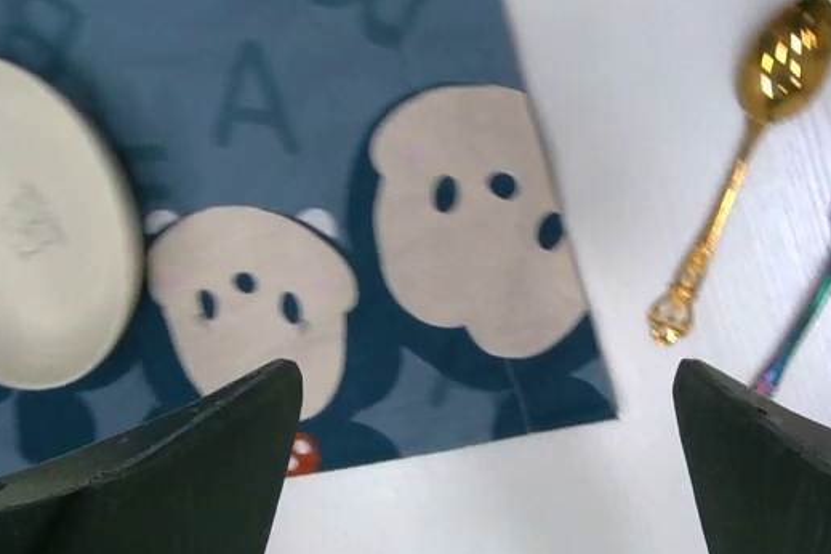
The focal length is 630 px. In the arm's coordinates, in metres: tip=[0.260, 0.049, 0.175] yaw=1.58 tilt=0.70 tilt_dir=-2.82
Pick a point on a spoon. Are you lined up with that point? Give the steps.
Spoon: at (777, 74)
Going straight down, the gripper lands at: (576, 255)
Offset right in the image ≈ 0.083 m
Offset up in the image ≈ 0.083 m
Image right, in the arm's axes = (cos(yaw), sin(yaw)) = (cos(1.58), sin(1.58)) = (-0.009, 1.000)
Image up, in the arm's axes = (-sin(yaw), cos(yaw)) = (-1.000, -0.009)
Move = offset right × image right + offset up × image up = 0.083 × (-0.009, 1.000) + 0.083 × (-1.000, -0.009) = (-0.084, 0.082) m
New position = tip + move = (0.260, 0.049) + (-0.084, 0.082) = (0.176, 0.131) m
Length of the move = √((-0.084)² + 0.082²) = 0.117 m
Lined up (within 0.02 m)? 0.117 ≥ 0.02, so no
